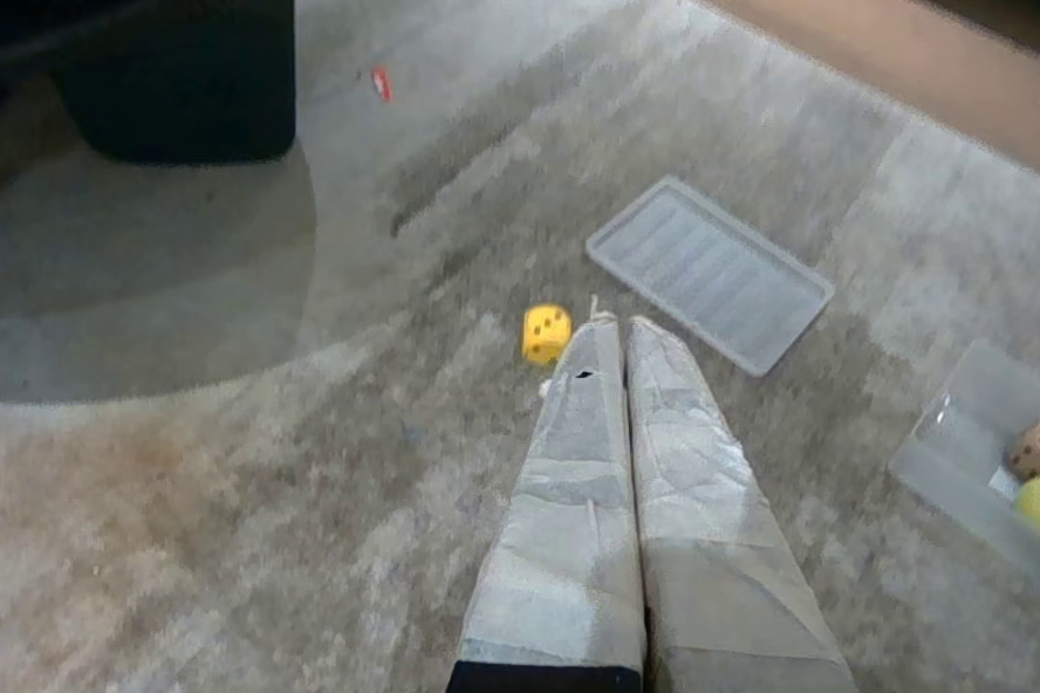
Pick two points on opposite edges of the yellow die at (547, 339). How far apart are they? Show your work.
True size: about 6.4 cm
Endpoints: (547, 304), (547, 363)
Size in the image = 363 - 304 = 59 px
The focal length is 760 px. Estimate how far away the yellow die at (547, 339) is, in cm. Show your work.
Depth = focal length * true size / size in the image = 760 * 6.4 / 59 = 82.4 cm
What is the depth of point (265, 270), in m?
0.862
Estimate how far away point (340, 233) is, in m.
0.902
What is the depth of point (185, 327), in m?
0.812
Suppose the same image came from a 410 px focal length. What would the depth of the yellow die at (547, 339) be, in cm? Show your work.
Depth = focal length * true size / size in the image = 410 * 6.4 / 59 = 44.5 cm
